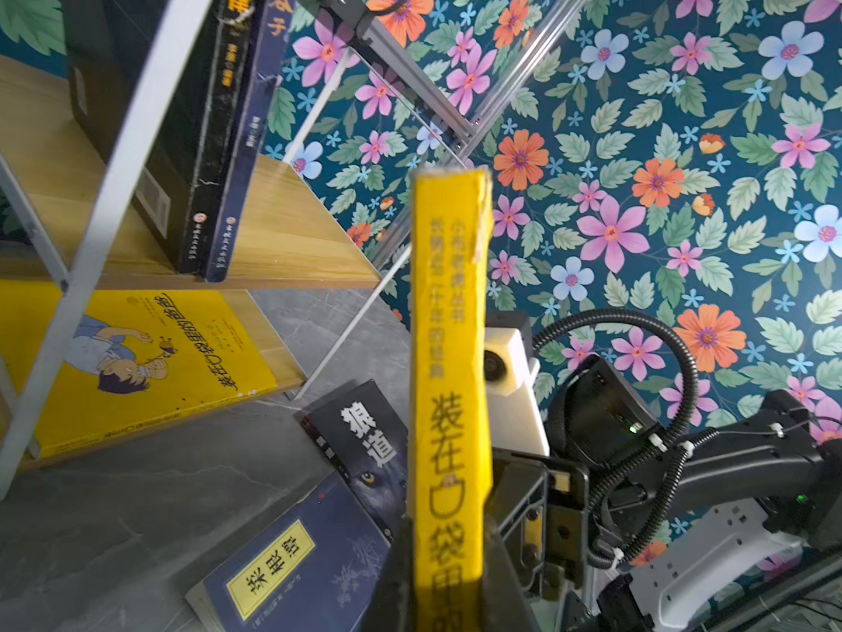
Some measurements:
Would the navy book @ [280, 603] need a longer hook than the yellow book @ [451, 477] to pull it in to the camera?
yes
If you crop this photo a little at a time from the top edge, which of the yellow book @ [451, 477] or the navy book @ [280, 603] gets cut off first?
the yellow book
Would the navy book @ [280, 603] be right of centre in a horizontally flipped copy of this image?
yes
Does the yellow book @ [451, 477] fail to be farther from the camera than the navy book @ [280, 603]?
yes
